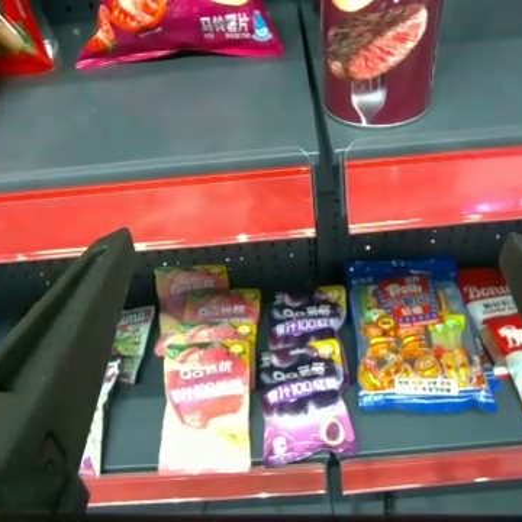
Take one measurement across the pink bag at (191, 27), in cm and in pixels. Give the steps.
Actual span: about 13.9 cm
Opposite edges: (95, 34), (270, 22)
Span in the image = sqrt((270 - 95)^2 + (34 - 22)^2) = 175 px
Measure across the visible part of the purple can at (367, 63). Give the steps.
Actual span: about 6.0 cm
Opposite edges: (325, 63), (434, 63)
Span in the image = 434 - 325 = 109 px
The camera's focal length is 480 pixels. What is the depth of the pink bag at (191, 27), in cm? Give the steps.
Distance = focal length * actual span / span in the image = 480 * 13.9 / 175 = 38.1 cm
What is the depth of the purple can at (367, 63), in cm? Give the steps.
Distance = focal length * actual span / span in the image = 480 * 6.0 / 109 = 26.4 cm
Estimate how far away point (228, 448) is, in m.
0.563
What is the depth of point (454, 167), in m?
0.251
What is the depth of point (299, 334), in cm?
66.0
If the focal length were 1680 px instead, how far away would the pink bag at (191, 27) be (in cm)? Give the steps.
Distance = focal length * actual span / span in the image = 1680 * 13.9 / 175 = 133.4 cm
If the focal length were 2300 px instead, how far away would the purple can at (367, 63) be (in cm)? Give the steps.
Distance = focal length * actual span / span in the image = 2300 * 6.0 / 109 = 126.6 cm
